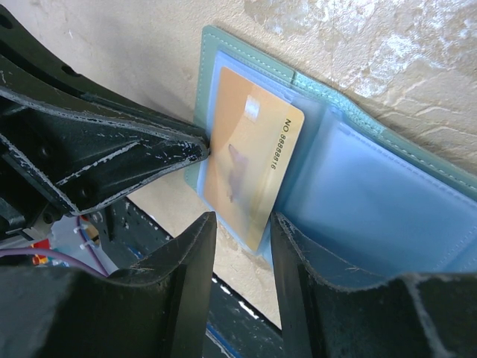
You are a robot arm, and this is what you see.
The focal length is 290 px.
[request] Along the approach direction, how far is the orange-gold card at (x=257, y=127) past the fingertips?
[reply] about 0.027 m
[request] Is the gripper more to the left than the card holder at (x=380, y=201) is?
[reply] yes
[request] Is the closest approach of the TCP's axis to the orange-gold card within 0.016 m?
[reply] no
